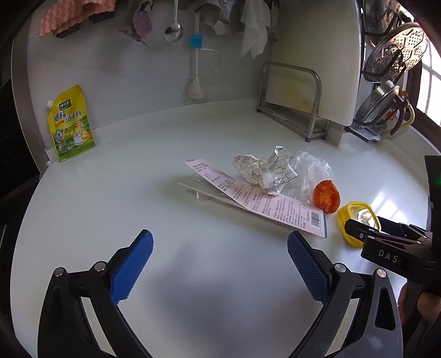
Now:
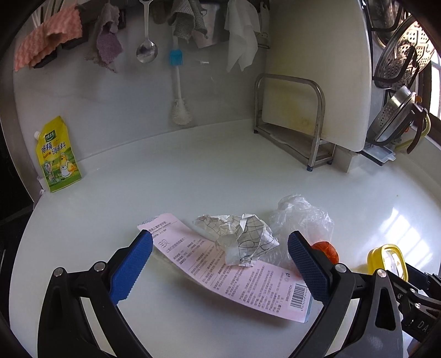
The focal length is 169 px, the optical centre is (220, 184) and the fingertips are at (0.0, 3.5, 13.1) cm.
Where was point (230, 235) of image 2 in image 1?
[264, 164]
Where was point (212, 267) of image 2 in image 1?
[247, 196]
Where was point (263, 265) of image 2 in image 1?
[285, 197]
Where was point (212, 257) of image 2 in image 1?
[245, 190]
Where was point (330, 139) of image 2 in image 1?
[325, 116]
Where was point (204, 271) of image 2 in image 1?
[242, 198]
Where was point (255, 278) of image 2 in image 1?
[281, 204]
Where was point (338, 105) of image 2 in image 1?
[332, 89]
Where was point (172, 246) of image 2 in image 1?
[214, 179]
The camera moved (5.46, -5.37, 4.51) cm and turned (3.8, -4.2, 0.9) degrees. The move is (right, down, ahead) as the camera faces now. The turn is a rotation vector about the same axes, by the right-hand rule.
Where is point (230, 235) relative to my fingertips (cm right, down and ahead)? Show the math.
Same point in image 1: (264, 164)
Lens distortion: small
With the camera's turn undone = (264, 164) rotated by (-3.8, 4.2, -0.9) degrees = (277, 174)
Parallax in y = 174 − 235 = -61 px
Pixels from centre = 174 − 184 = -10 px
Depth = (focal length × move down − pixels from centre × move ahead) ÷ parallax = (169 × (-5.37) − (-10) × 4.51) ÷ (-61) = (-907.53 − (-45.1)) ÷ (-61) = -862.43 ÷ (-61) = 14.1 cm
Right of the camera = (x − centre x) × depth ÷ focal length = (230 − 220) × 14.1 ÷ 169 = 0.8 cm
Down from the camera = (y − centre y) × depth ÷ focal length = (235 − 184) × 14.1 ÷ 169 = 4.3 cm
From the fingertips = (right, down, depth) − fingertips = (0.8, 4.3, 14.1) − (0.0, 3.5, 13.1) = (0.8, 0.8, 1.0) cm
Between the fingers? maybe
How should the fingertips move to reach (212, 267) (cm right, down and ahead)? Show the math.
Same point in image 1: (247, 196)
Lens distortion: too large to triangulate
Depth ≈ 15.0 cm
Right of the camera ≈ -0.8 cm
Down from the camera ≈ 8.1 cm
From the fingertips = (right, down, depth) − fingertips = (-0.8, 8.1, 15.0) − (0.0, 3.5, 13.1) = (-0.8, 4.6, 1.9) cm
Between the fingers? no
